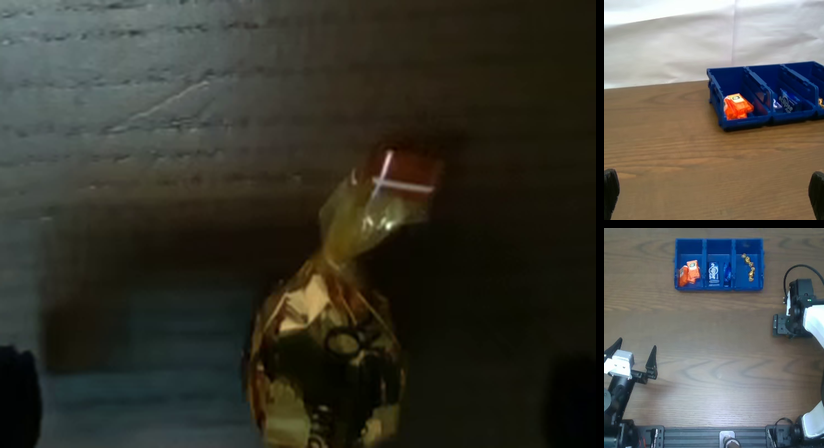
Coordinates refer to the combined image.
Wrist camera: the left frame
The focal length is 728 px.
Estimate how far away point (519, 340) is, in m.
0.105
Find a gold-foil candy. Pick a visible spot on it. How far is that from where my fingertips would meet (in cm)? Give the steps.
Where the fingertips would meet: pixel (301, 356), depth ~ 9.9 cm
Gold-foil candy: pixel (322, 360), depth ~ 9.0 cm
Ahead = object depth - fingertip depth = 9.0 - 9.9 = -0.9 cm
Right of the fingertips ~ 0.2 cm
Down from the fingertips ~ -0.2 cm
Straight-line distance = sqrt(ahead**2 + right**2 + down**2) = sqrt((-0.9)**2 + 0.2**2 + (-0.2)**2) = 0.9 cm
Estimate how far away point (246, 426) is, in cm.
10.8
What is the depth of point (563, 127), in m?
0.096
